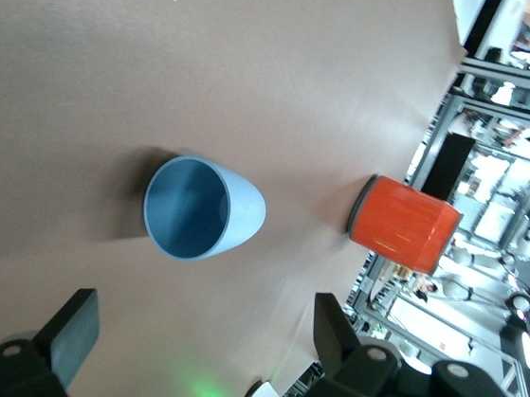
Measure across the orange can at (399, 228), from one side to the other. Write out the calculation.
Actual span ≈ 16.9 cm
Opposite edges: (386, 258), (417, 191)
Span in the image = sqrt((417 - 386)^2 + (258 - 191)^2) = 74 px
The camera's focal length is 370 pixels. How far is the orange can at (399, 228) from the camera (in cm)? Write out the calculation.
Depth = focal length * actual span / span in the image = 370 * 16.9 / 74 = 84.5 cm
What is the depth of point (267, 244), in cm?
53.4
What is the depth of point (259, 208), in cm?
32.3
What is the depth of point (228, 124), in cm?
34.1
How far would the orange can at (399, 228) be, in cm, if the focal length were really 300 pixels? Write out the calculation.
Depth = focal length * actual span / span in the image = 300 * 16.9 / 74 = 68.5 cm
